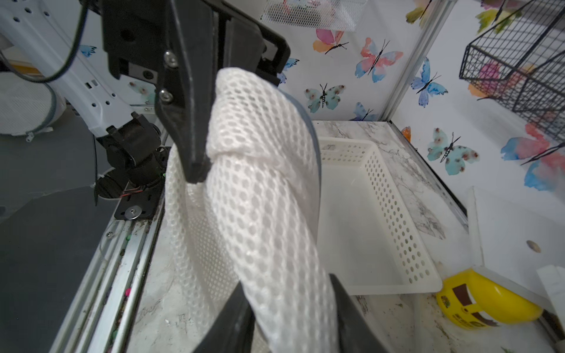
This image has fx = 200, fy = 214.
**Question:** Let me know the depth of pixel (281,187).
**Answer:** Maybe 6.2 cm.

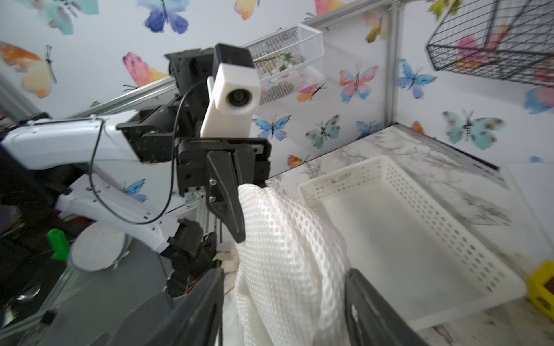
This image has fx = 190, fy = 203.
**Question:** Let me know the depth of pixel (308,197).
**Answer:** Maybe 56.0 cm.

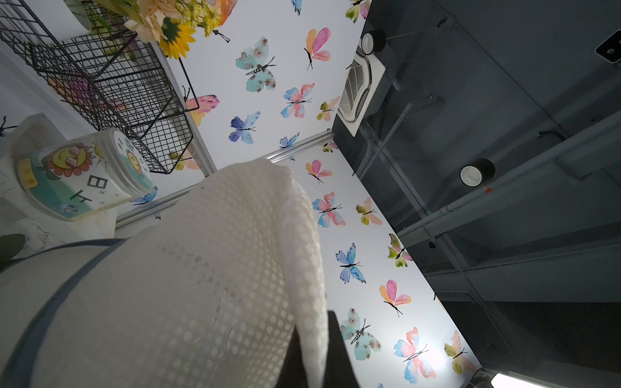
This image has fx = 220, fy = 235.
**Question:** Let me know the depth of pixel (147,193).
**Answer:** Maybe 28.9 cm.

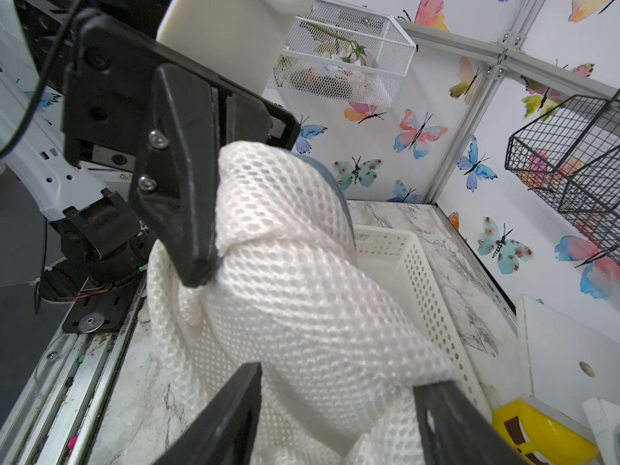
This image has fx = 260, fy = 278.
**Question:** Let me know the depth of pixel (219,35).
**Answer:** Maybe 10.9 cm.

